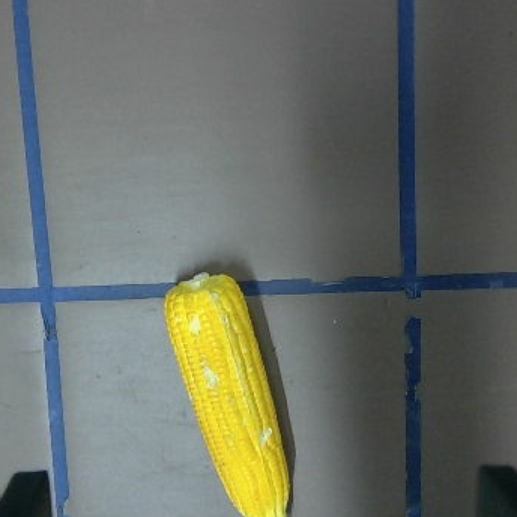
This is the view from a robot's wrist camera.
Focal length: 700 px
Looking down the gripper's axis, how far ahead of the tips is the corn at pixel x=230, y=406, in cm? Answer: Roughly 24.4 cm.
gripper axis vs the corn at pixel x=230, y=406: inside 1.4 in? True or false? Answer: False.
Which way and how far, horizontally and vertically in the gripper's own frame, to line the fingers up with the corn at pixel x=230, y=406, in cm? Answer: Right: 0.1 cm, down: 7.1 cm.
